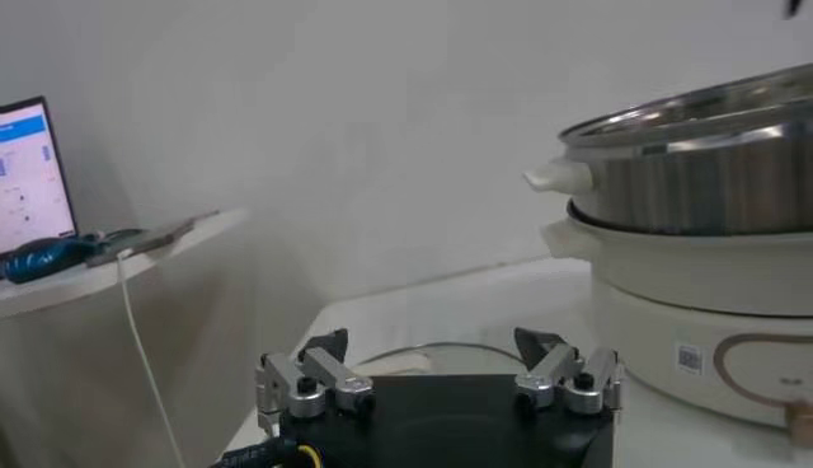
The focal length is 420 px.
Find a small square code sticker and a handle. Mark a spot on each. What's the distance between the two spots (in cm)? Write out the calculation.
Small square code sticker: at (687, 351), depth ≈ 29.7 cm
Handle: at (563, 176), depth ≈ 33.9 cm
Difference across the image ≈ 15.1 cm
Depth difference = 33.9 − 29.7 = 4.2 cm
Distance = √(difference across the image² + depth difference²) = √(15.1² + 4.2²) = 15.7 cm
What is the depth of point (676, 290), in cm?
29.2
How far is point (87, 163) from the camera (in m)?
0.750
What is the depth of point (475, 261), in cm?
72.6
